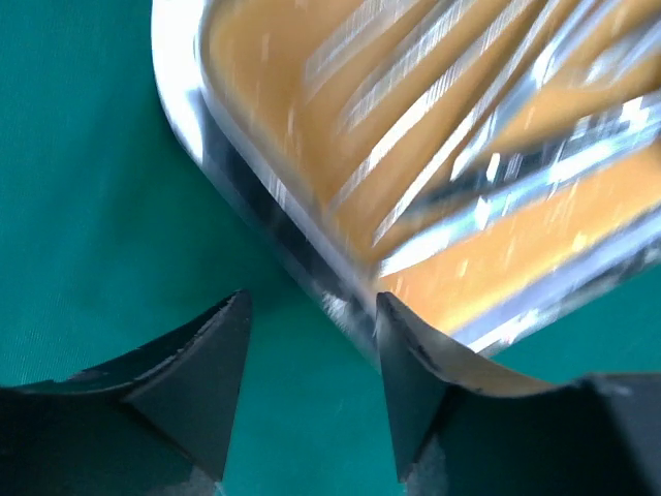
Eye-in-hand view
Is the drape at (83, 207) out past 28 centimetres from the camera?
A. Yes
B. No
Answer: B
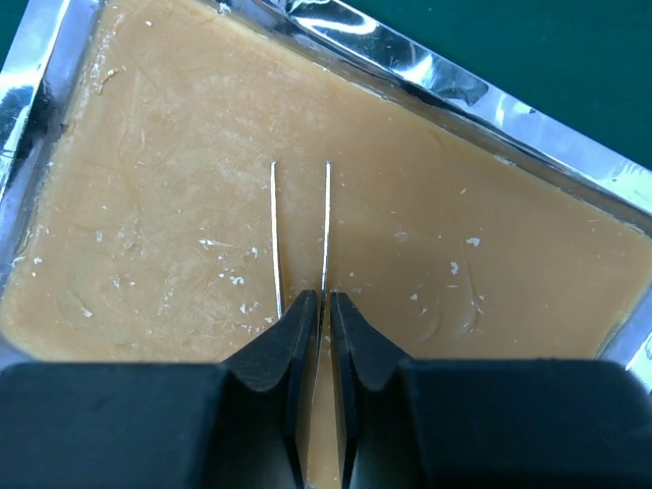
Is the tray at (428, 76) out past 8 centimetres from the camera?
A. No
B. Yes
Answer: B
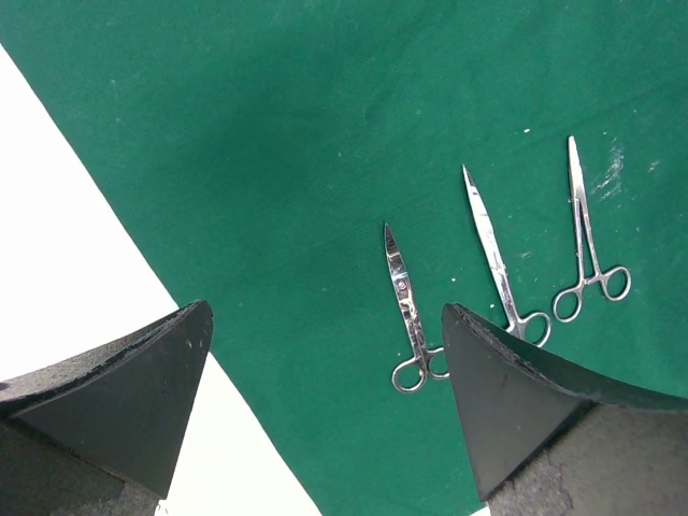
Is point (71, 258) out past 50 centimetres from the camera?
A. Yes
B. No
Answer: B
